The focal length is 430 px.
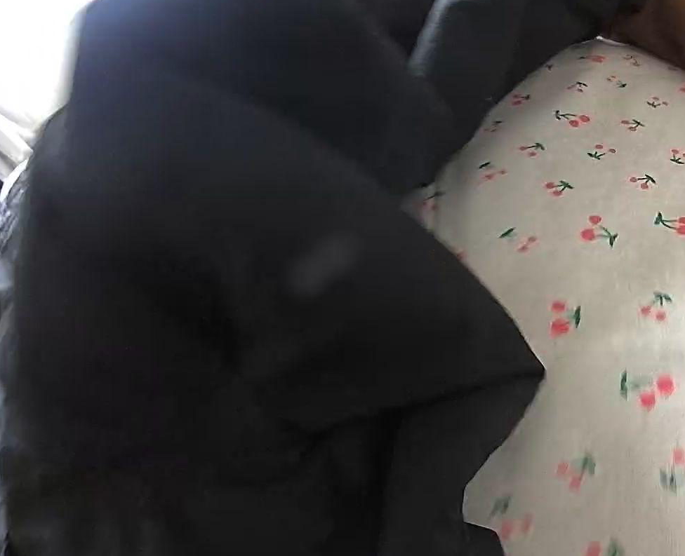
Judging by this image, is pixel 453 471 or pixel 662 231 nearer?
pixel 453 471

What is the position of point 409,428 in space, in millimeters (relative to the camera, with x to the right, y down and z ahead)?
(19, 44, 119)

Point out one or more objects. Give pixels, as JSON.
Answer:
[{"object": "coat", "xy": [216, 282]}]

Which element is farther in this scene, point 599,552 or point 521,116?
point 521,116

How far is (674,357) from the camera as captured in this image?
113 millimetres

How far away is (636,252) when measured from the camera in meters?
0.143

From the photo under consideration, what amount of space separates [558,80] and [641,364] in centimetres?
20.0

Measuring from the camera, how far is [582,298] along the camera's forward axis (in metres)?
0.142

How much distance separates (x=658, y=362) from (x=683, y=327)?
18mm

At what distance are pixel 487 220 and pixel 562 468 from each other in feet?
0.362

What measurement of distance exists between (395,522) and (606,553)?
0.065 m

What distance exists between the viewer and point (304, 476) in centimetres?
12.1

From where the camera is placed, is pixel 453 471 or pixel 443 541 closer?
pixel 443 541

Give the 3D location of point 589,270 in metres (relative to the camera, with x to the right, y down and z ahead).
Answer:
(0.093, -0.007, 0.147)

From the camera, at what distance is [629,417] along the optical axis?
10.9 centimetres

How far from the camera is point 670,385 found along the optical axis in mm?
108

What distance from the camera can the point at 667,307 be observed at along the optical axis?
124 mm

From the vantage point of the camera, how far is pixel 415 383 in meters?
0.119
